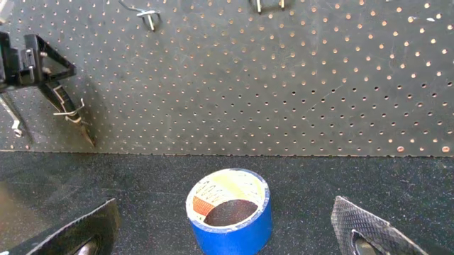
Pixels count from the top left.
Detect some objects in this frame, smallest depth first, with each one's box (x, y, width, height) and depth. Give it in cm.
- blue tape roll: [187, 169, 85, 86]; 22.5 cm
- metal pegboard hook: [118, 0, 42, 32]; 32.5 cm

